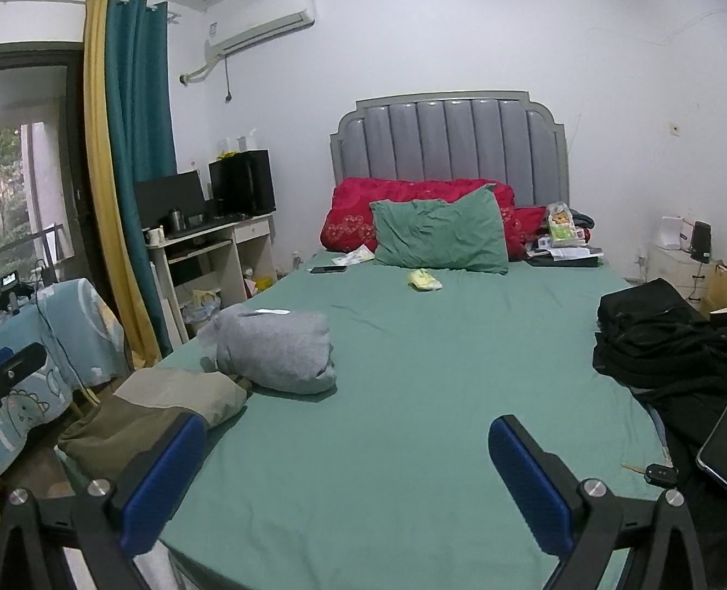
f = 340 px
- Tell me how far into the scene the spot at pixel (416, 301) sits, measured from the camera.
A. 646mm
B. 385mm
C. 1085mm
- C.
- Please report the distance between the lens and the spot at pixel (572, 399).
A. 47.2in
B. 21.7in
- B.
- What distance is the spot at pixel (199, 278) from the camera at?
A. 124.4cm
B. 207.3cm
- B.
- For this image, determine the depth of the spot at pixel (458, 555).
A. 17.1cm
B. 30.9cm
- B.
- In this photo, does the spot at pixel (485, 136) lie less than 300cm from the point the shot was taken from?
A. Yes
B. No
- A.
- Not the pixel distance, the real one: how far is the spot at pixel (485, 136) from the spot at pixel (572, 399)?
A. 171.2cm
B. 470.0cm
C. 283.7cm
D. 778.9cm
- A.
